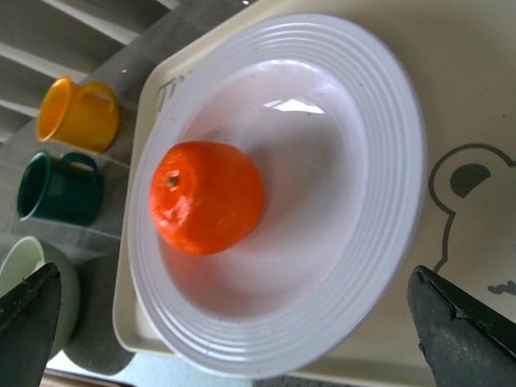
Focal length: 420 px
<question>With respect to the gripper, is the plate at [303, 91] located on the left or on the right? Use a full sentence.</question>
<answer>Aligning the TCP with the plate at [303, 91] requires a shift to the right.</answer>
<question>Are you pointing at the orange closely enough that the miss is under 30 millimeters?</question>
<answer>no</answer>
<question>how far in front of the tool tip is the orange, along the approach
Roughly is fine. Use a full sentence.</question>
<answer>Projected onto the approach axis, the distance from the fingertips to the orange comes to 129 millimeters.</answer>
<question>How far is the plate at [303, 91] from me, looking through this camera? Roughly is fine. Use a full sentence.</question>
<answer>From the lens, the plate at [303, 91] is about 265 millimeters away.</answer>
